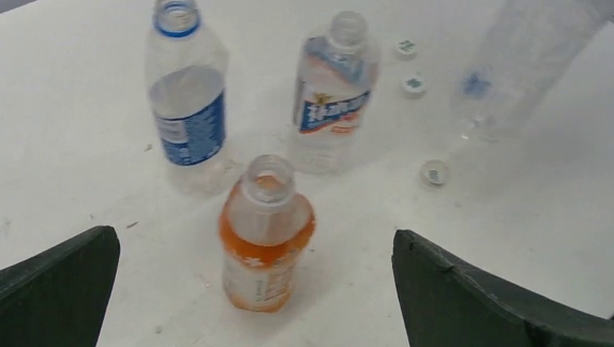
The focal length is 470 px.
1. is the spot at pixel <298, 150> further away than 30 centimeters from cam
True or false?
true
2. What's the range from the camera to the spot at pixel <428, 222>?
Somewhere near 50.5 centimeters.
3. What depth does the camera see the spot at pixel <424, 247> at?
The camera is 12.4 centimeters from the spot at pixel <424, 247>.
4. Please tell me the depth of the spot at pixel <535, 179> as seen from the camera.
It's 55.0 centimeters away.
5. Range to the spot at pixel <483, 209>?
About 52.1 centimeters from the camera.
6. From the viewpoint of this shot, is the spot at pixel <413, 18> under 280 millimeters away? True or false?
false
